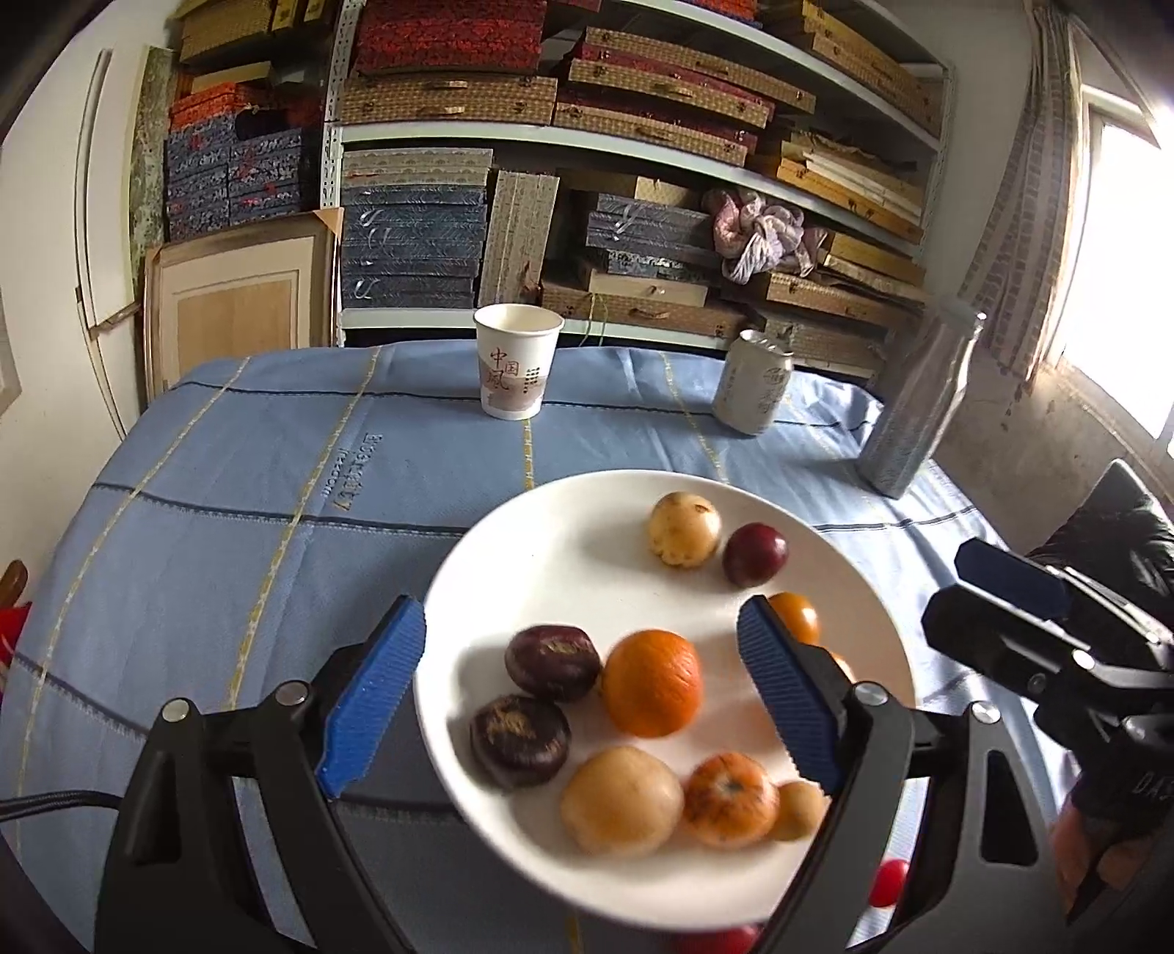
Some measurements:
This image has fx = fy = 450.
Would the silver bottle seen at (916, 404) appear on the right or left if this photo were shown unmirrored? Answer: right
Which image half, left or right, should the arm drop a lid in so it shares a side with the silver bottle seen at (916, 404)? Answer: right
